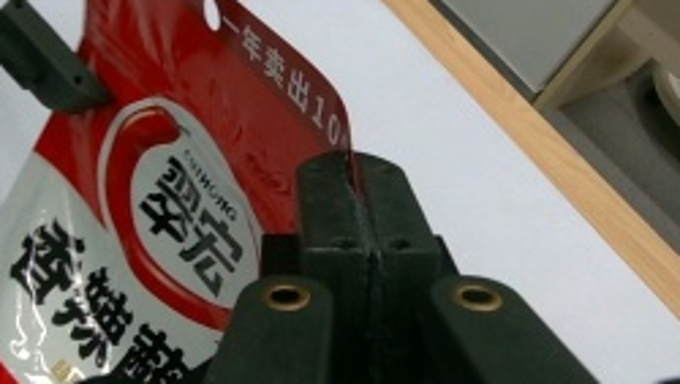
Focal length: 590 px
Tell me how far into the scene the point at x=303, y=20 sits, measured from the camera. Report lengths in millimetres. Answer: 473 millimetres
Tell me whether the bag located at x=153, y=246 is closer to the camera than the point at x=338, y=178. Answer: Nope
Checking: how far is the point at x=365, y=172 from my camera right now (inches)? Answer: 4.2 inches
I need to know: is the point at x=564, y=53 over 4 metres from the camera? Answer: Nope
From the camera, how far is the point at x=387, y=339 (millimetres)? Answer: 83 millimetres
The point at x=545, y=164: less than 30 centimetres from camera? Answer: Nope
